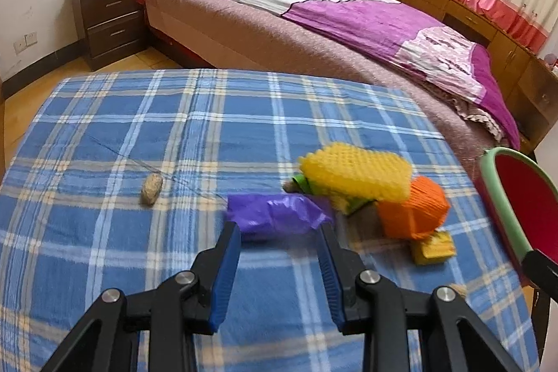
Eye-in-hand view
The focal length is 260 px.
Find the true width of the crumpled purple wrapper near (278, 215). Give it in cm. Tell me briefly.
Width-wise, the crumpled purple wrapper near (278, 215) comes in at 3.1 centimeters.
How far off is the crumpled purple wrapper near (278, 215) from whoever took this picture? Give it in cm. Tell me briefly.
Measured from the camera, the crumpled purple wrapper near (278, 215) is 17.5 centimeters away.
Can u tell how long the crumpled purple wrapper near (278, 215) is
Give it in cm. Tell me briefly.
The longest side of the crumpled purple wrapper near (278, 215) is approximately 7.1 centimeters.
